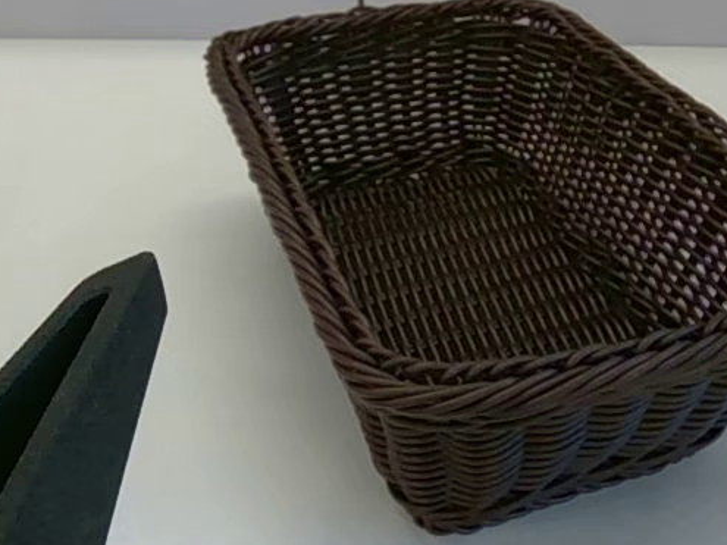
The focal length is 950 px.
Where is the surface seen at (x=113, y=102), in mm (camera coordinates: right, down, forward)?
(-164, -112, 651)

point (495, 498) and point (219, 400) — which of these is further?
point (219, 400)

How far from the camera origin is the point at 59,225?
52.8 centimetres

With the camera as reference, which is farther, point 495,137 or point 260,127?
point 495,137

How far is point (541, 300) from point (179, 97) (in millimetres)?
320

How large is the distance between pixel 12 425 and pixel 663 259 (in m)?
0.358

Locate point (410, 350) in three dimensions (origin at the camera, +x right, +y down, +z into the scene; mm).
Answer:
(22, 35, 417)

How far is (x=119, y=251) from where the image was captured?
1.659 ft

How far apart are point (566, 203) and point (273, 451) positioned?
21.1 centimetres

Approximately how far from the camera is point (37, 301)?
47.4 cm

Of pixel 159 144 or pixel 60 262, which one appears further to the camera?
pixel 159 144

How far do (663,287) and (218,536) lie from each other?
21.6 centimetres

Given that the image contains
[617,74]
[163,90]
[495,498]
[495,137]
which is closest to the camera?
[495,498]

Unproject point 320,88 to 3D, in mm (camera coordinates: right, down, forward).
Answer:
(-21, -98, 516)

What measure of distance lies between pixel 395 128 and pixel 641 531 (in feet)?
0.919

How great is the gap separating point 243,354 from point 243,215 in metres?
0.117

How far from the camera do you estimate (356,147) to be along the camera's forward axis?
1.755ft

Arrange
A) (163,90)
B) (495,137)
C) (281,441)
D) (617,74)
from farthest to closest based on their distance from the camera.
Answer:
(163,90), (495,137), (617,74), (281,441)

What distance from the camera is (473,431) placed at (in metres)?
0.281

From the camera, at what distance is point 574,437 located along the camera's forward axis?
1.002ft

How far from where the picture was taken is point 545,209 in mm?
503

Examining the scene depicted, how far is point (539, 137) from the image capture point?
1.715 feet

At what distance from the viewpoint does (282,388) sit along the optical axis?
1.348 feet
